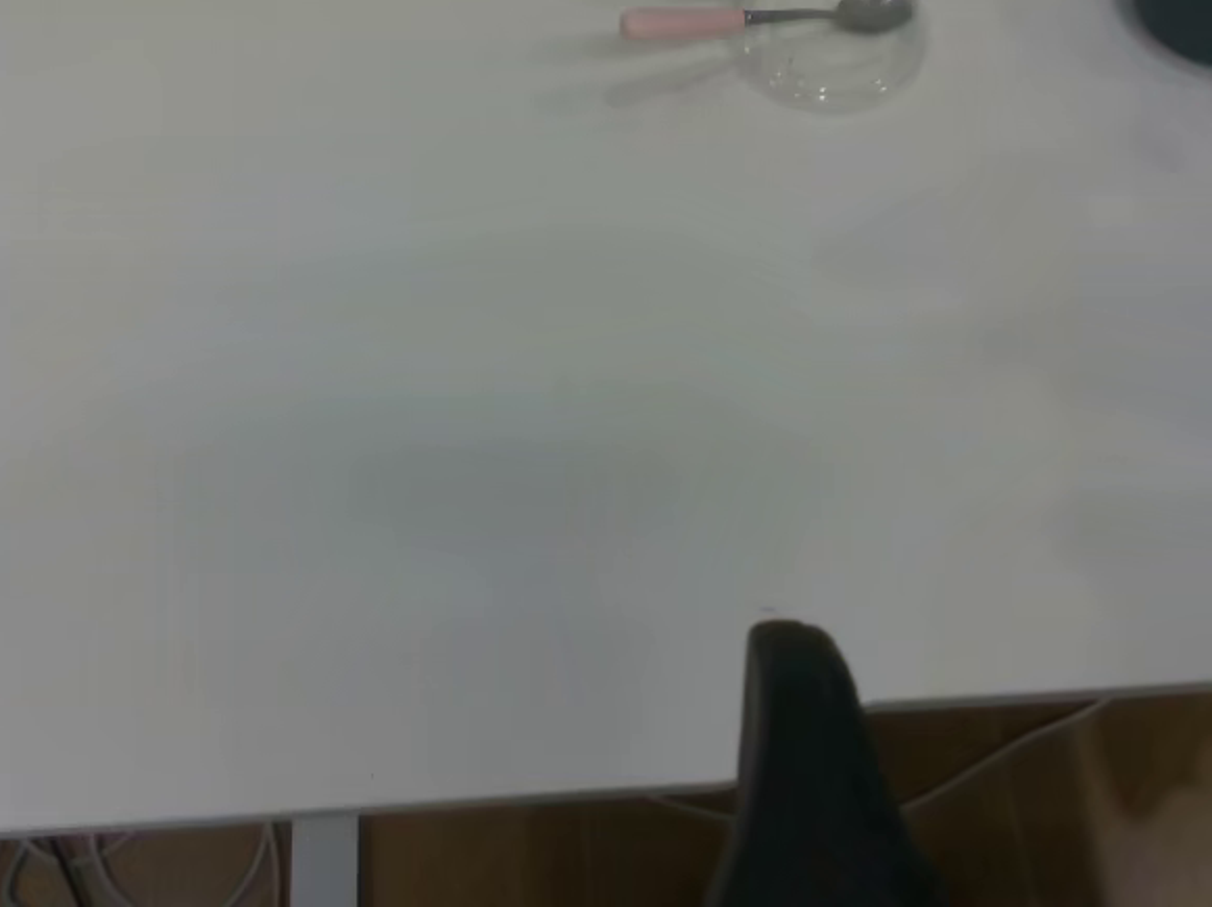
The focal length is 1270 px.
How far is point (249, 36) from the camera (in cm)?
58.2
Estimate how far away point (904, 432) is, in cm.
50.0
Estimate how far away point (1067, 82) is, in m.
0.57
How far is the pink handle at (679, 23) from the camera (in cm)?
57.8
